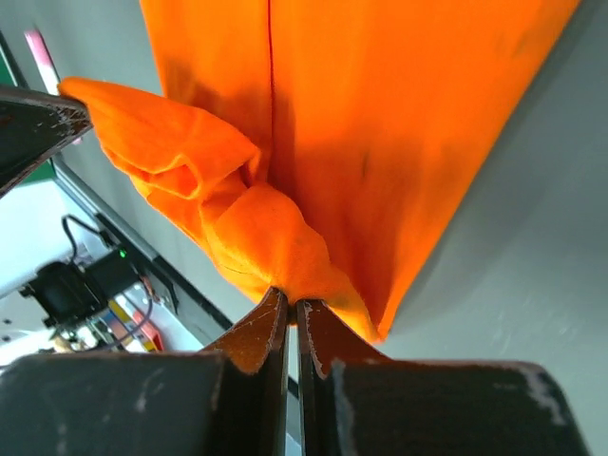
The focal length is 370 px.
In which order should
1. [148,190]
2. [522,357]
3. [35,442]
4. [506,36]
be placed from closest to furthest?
[35,442]
[506,36]
[522,357]
[148,190]

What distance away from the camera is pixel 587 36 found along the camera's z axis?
0.09 metres

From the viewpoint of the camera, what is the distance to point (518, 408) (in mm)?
31

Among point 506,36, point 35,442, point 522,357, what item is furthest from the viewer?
point 522,357

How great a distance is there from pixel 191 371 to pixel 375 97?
12.7 centimetres

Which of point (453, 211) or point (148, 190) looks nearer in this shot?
point (453, 211)

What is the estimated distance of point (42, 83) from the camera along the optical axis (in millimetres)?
425

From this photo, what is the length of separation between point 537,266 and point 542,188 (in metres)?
0.03

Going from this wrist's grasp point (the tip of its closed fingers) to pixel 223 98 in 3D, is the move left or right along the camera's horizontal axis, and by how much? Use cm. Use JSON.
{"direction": "left", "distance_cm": 3.7}

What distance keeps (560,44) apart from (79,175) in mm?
603

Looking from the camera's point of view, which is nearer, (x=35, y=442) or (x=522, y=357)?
(x=35, y=442)

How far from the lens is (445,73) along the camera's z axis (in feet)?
0.38

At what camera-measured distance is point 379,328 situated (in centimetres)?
20.8

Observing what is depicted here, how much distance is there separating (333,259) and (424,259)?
51 mm

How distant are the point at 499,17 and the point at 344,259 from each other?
0.410 ft

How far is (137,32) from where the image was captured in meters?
0.23

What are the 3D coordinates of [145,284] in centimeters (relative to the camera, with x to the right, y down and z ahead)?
(-24.3, 8.2, 57.0)

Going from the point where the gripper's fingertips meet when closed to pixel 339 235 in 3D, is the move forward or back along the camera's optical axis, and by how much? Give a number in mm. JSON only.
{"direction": "forward", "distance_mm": 41}

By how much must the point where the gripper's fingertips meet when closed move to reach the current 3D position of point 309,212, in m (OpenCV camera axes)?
(0.006, -0.030, 0.044)

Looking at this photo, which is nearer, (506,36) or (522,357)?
(506,36)

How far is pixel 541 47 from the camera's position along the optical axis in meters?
0.10

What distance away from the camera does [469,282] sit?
160mm

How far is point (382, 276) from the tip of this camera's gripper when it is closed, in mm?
55

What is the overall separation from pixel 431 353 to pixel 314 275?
113mm

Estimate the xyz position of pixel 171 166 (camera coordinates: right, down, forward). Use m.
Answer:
(-0.057, -0.028, 0.159)

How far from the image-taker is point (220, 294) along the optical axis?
396 millimetres

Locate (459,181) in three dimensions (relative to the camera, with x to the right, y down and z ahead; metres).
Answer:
(0.055, -0.018, 0.132)
